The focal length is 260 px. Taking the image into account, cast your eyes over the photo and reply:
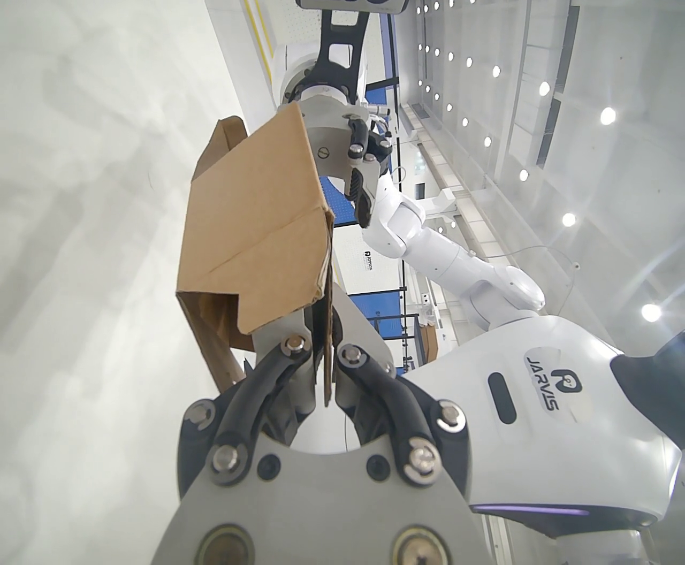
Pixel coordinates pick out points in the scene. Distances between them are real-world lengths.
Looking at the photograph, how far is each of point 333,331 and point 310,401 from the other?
2.8 centimetres

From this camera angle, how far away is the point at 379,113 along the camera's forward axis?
0.25m

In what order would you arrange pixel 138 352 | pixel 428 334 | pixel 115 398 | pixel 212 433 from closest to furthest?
pixel 212 433 → pixel 115 398 → pixel 138 352 → pixel 428 334

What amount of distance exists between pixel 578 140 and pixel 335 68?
4990 millimetres

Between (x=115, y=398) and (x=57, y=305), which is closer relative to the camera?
(x=57, y=305)

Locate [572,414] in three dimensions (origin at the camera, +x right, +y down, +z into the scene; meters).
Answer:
(0.289, 0.150, 0.280)

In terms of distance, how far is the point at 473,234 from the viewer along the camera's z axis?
541.3 centimetres

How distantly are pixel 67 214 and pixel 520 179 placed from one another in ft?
19.75

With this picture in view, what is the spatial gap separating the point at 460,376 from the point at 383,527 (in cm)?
41.2

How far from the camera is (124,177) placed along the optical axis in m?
0.25

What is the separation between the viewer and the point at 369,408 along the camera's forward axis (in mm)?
79

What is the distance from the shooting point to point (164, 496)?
258mm

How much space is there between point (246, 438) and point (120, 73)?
382 millimetres

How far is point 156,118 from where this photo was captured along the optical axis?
0.981ft

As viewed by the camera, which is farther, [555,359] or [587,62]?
[587,62]

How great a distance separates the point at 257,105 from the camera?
7.394 ft

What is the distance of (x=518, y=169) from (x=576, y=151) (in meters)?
1.21

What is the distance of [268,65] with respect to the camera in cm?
229.0

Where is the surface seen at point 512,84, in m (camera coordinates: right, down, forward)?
(3.146, -3.442, 4.056)

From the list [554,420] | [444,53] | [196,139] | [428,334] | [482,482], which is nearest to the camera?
[554,420]

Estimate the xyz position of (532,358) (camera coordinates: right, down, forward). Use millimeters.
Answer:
(280, 98, 337)

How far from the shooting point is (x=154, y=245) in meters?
0.29

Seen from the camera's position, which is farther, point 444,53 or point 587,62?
point 444,53
